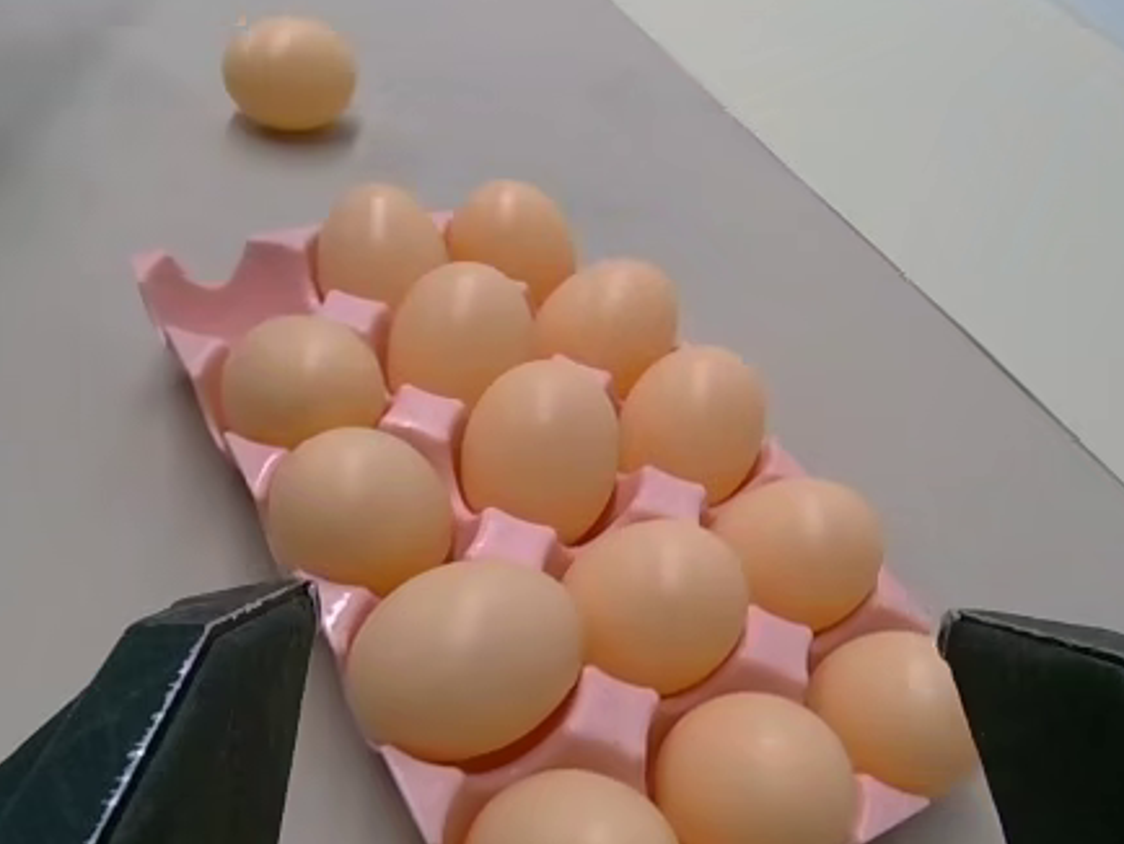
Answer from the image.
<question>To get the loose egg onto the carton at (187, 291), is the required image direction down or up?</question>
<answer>Down</answer>
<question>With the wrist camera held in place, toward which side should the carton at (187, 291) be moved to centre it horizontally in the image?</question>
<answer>Right</answer>
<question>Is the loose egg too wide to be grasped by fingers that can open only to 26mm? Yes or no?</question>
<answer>Yes</answer>
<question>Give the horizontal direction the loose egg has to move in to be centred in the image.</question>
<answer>Right</answer>
